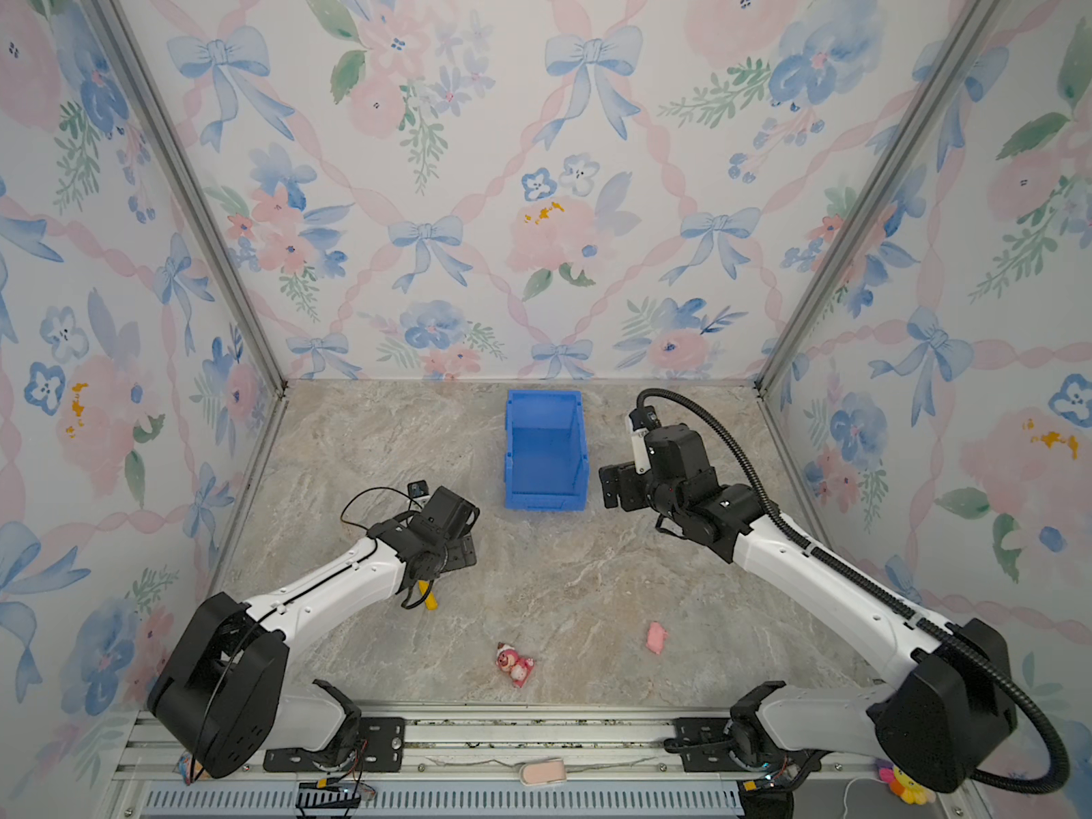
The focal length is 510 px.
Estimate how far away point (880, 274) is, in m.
0.898
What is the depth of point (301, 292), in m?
1.071
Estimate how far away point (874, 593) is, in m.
0.466
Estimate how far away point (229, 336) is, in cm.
106.4
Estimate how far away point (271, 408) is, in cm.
123.8
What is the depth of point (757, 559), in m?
0.541
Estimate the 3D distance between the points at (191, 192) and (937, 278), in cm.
121.2
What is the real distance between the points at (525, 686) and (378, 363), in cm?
77.7
